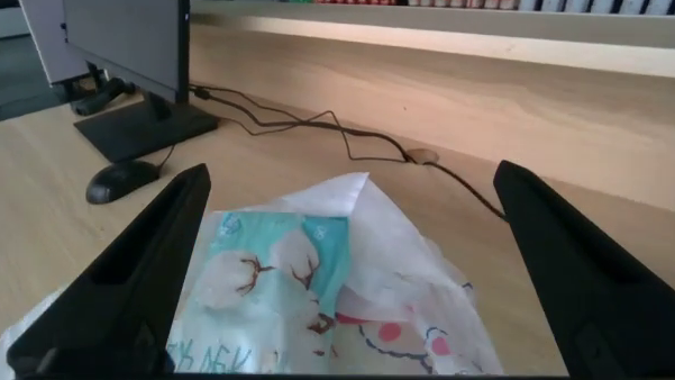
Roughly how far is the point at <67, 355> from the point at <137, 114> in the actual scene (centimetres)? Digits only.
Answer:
69.0
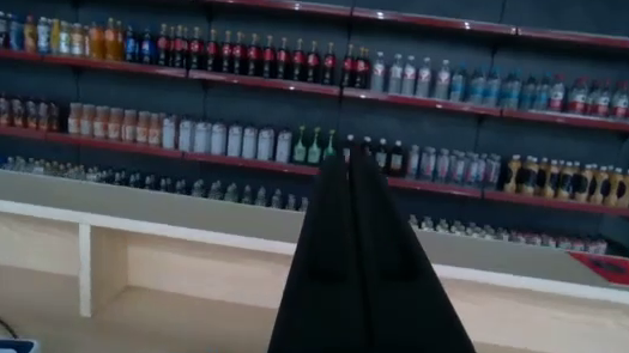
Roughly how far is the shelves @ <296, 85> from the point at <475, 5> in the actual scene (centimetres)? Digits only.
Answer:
104.2
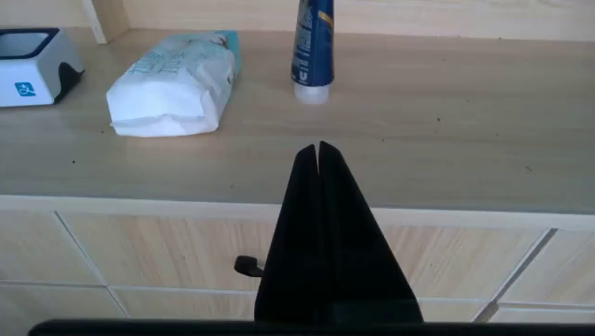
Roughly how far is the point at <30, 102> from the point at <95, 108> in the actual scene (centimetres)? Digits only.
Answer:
7.9
